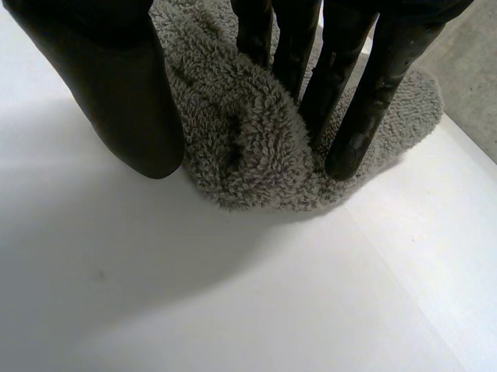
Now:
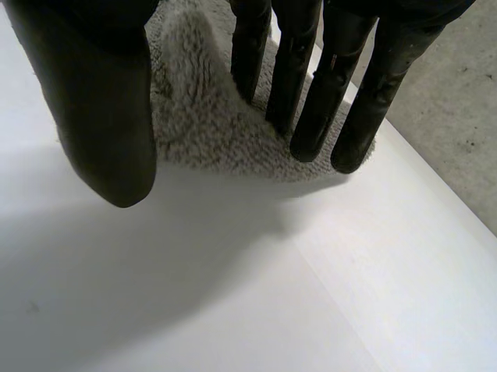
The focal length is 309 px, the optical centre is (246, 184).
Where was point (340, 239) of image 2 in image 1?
[399, 221]
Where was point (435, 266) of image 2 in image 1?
out of view
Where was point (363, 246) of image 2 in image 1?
[423, 228]
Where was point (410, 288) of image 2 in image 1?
[475, 275]
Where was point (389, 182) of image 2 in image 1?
[441, 163]
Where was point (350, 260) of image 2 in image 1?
[412, 244]
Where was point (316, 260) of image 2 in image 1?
[377, 242]
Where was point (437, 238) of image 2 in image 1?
[496, 222]
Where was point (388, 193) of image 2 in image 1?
[441, 174]
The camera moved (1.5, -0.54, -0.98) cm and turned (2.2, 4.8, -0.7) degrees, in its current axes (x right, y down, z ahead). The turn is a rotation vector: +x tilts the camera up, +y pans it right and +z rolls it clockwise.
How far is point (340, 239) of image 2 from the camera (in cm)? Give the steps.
In image 1: (399, 221)
Lens distortion: small
Without the rotation = (399, 221) rotated by (-2.2, -4.8, 0.7) degrees = (368, 233)
Parallax in x = 368 - 340 = 28 px
Pixels from centre = 368 - 246 = 122 px
Depth = (focal length × move right - pixels from centre × move ahead) / parallax = (309 × 1.5 - 122 × (-0.98)) / 28 = (463.5 - (-119.56)) / 28 = 583.06 / 28 = 20.8 cm
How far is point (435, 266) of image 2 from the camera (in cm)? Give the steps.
In image 1: out of view, so can't triangulate
Depth by eye ≈ 27.2 cm
